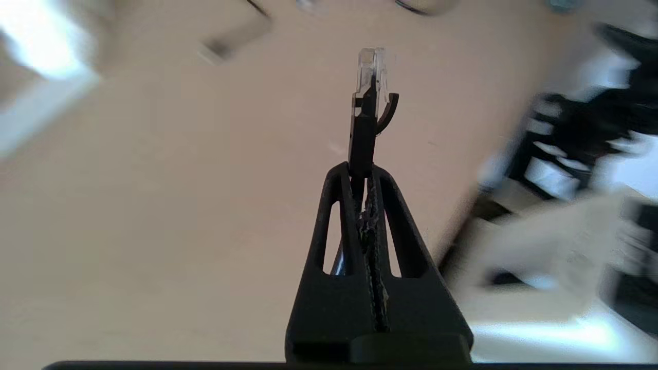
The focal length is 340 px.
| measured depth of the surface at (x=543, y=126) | 48 centimetres |
